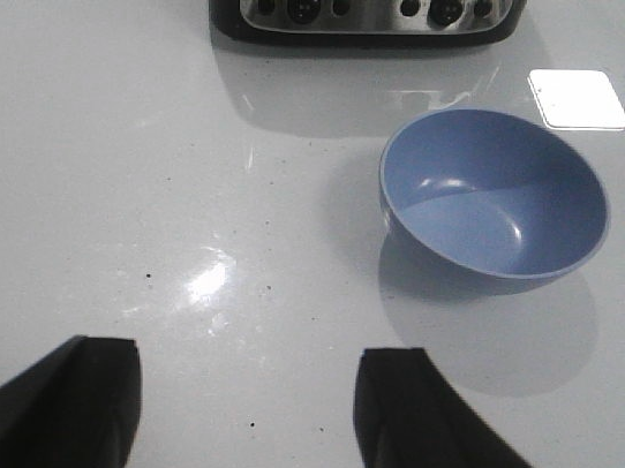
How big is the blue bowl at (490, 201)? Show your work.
Actual span ≈ 13.1 cm
Edges: (387, 144), (592, 255)
Span in pixels = sqrt((592 - 387)^2 + (255 - 144)^2) = 233 px
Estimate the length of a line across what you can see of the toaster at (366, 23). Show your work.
Actual span ≈ 25.2 cm
Edges: (213, 23), (517, 23)
Span in pixels = 517 - 213 = 304 px
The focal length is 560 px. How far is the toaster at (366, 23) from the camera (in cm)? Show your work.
Depth = focal length * actual span / span in pixels = 560 * 25.2 / 304 = 46.4 cm
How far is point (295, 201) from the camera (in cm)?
40.2
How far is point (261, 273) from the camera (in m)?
0.367
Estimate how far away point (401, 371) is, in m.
0.103
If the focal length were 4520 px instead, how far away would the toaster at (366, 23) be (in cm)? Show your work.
Depth = focal length * actual span / span in pixels = 4520 * 25.2 / 304 = 374.7 cm
